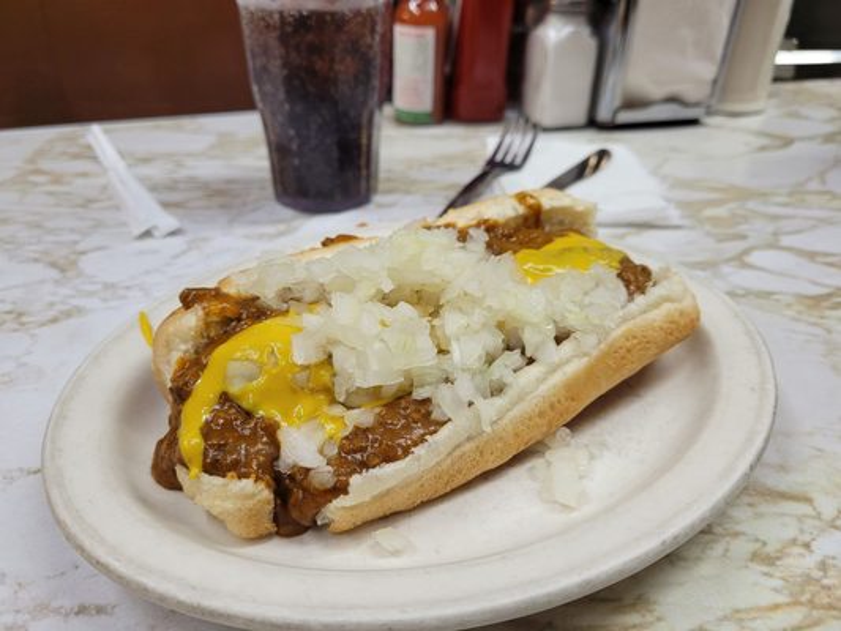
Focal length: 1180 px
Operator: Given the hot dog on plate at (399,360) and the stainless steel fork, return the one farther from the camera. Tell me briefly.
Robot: Probably the stainless steel fork.
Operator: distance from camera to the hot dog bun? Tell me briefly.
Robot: Depth: 31.1 cm.
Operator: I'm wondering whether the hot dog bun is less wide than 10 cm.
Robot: Yes
